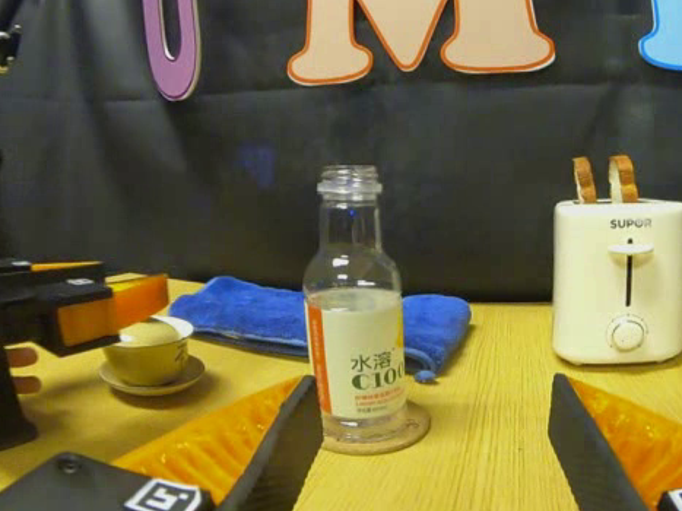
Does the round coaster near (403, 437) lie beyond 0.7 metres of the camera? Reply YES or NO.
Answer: NO
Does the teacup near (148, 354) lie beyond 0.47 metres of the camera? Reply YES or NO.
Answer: NO
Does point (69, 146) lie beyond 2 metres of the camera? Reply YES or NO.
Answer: NO
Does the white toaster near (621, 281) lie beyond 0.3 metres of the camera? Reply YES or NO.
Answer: YES
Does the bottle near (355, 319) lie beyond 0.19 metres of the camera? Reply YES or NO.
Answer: YES
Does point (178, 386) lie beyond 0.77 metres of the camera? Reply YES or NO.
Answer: NO
